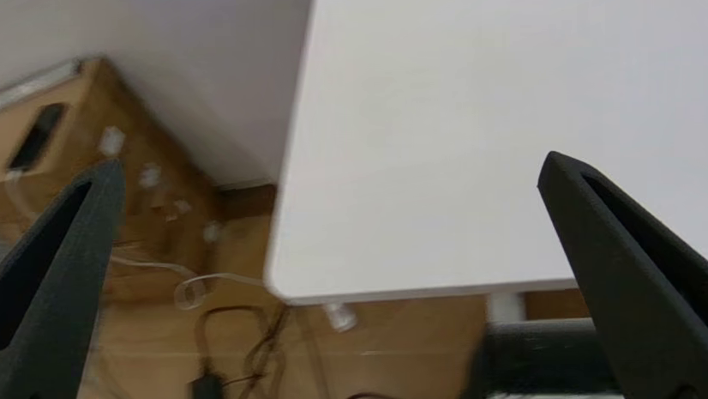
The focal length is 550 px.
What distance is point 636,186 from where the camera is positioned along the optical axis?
42.9 centimetres

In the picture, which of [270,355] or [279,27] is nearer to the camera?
[279,27]

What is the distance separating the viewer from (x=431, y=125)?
53.0cm

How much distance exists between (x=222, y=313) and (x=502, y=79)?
113.1 cm

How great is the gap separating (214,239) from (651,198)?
4.162 ft

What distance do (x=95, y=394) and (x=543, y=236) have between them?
144.9 centimetres

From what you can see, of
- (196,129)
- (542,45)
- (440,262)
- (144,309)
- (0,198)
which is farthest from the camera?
(144,309)

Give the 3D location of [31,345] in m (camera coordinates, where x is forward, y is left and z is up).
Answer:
(0.073, 0.045, -0.021)

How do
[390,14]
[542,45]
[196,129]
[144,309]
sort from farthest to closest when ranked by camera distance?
[144,309]
[196,129]
[390,14]
[542,45]

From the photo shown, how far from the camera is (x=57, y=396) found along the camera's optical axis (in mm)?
81

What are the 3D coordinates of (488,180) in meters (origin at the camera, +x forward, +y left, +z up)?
(0.477, -0.111, 0.016)

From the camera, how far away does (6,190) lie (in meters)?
1.05

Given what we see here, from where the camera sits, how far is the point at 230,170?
1.47 m

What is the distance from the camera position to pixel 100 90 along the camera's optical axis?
112.4cm

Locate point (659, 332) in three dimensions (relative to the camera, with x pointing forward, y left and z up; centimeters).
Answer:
(9.0, -4.7, -2.0)

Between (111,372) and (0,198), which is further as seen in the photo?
(111,372)

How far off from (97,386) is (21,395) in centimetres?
164.9

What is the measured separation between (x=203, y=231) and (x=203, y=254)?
0.207 ft

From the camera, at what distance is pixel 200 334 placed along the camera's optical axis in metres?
1.45

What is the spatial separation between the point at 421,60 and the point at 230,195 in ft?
3.77

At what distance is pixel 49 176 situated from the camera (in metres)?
1.00

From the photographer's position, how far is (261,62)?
1.06m

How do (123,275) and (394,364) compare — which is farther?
(123,275)
